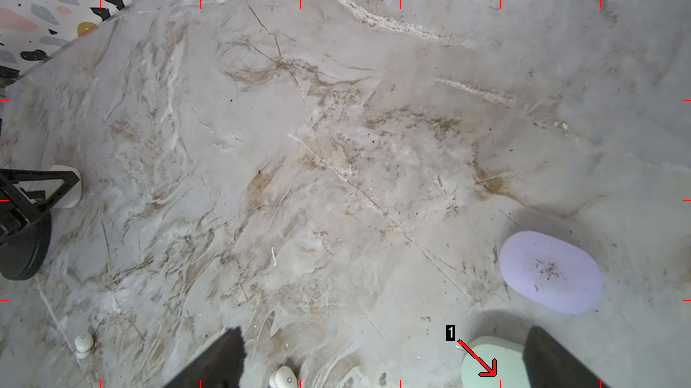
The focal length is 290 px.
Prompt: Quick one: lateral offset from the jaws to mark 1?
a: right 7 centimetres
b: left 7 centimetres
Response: a

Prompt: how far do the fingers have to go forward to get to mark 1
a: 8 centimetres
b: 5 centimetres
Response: b

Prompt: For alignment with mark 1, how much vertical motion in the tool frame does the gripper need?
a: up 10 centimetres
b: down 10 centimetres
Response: b

